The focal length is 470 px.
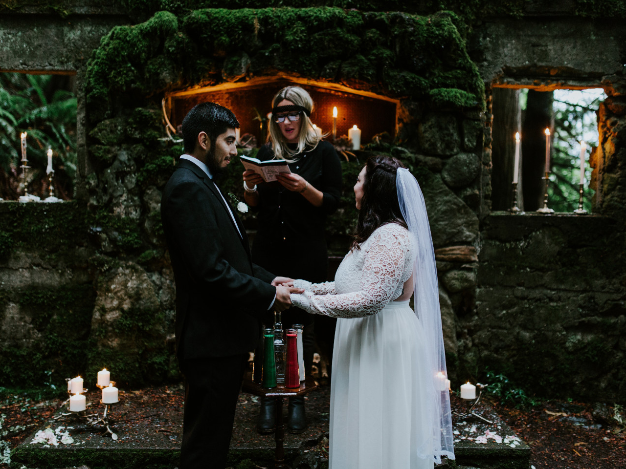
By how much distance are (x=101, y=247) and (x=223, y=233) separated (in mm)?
2407

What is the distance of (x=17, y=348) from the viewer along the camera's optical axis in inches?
173

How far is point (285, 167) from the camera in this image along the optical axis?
2.74 metres

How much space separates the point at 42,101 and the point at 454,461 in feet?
23.8

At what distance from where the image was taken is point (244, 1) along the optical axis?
13.6 ft

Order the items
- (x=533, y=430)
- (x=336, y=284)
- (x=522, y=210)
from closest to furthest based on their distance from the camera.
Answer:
(x=336, y=284) < (x=533, y=430) < (x=522, y=210)

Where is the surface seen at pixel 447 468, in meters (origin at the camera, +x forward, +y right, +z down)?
(2.99, 0.86, 1.49)

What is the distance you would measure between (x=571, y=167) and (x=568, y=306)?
4.54 m

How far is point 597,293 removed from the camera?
4.41 metres

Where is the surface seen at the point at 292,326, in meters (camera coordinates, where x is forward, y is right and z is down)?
(2.55, -0.11, 0.50)

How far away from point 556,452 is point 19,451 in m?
3.79

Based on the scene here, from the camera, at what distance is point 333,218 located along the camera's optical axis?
419cm

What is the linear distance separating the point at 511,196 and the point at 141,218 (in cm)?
413

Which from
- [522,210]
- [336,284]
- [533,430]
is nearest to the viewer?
[336,284]

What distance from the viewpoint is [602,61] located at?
4358 mm

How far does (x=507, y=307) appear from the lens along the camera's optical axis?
4455 millimetres

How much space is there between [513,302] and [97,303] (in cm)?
381

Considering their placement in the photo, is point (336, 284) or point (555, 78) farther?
point (555, 78)

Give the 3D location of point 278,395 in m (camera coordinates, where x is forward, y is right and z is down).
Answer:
(2.40, -0.18, 0.83)

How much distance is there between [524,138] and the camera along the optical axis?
6.34 meters

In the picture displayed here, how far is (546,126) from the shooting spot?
6.23 metres

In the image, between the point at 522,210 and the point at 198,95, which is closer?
the point at 198,95
